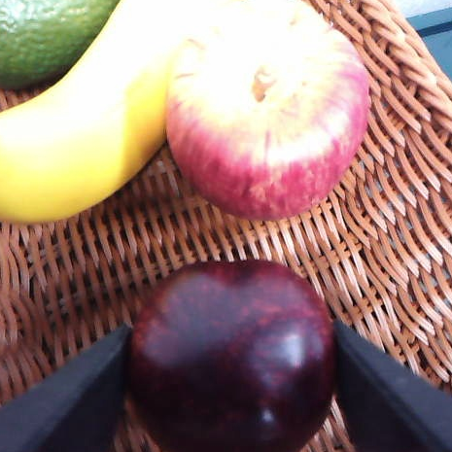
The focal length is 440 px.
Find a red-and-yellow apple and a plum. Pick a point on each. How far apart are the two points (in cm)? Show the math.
Red-and-yellow apple: at (268, 103), depth ≈ 13.2 cm
Plum: at (233, 360), depth ≈ 10.0 cm
Difference in the image plane ≈ 6.8 cm
Depth difference = 13.2 - 10.0 = 3.2 cm
Total distance = √(difference in the image plane² + depth difference²) = √(6.8² + 3.2²) = 7.5 cm
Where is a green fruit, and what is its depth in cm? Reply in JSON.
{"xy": [12, 35], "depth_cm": 16.4}
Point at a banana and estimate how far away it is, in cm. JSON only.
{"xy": [60, 141], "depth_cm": 13.3}
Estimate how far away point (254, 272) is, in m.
0.117
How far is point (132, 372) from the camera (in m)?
0.108
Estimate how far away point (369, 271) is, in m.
0.181
